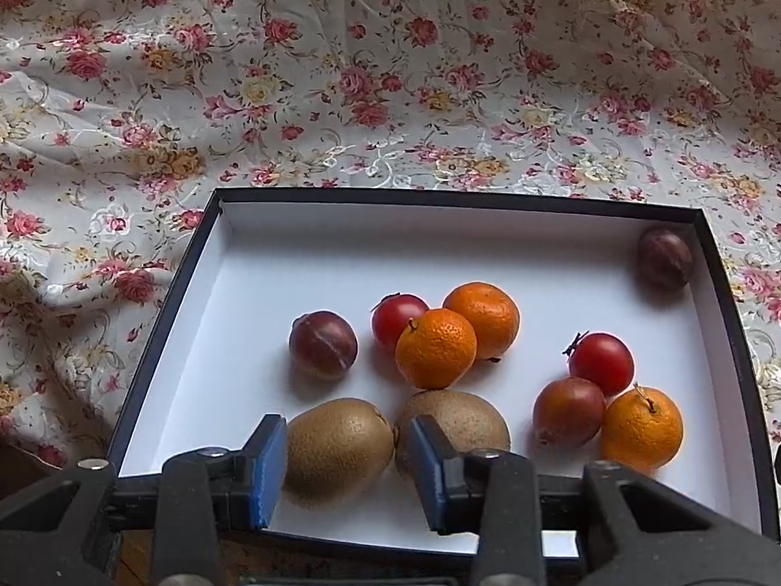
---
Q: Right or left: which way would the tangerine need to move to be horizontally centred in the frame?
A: left
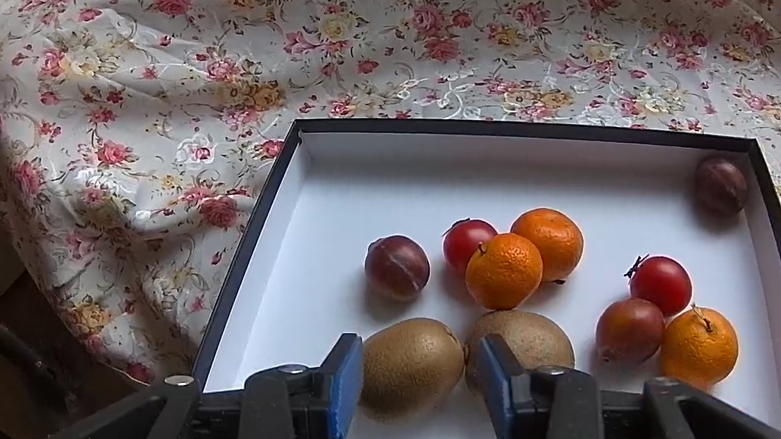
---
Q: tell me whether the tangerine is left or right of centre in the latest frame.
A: right
